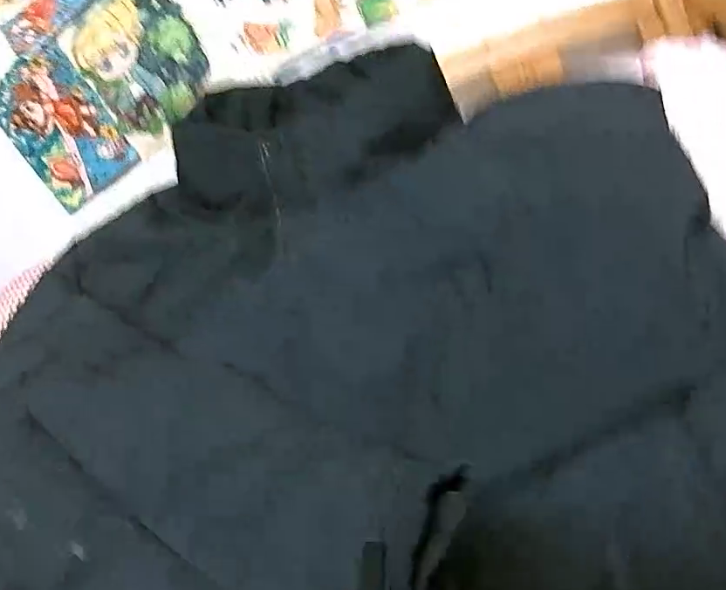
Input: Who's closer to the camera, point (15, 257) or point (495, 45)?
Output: point (495, 45)
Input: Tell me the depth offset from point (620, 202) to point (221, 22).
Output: 63.2 cm
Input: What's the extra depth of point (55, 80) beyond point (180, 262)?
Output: 54.9 cm
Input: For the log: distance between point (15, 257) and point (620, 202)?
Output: 135.4 cm
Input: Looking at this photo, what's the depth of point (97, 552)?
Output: 17.9 cm
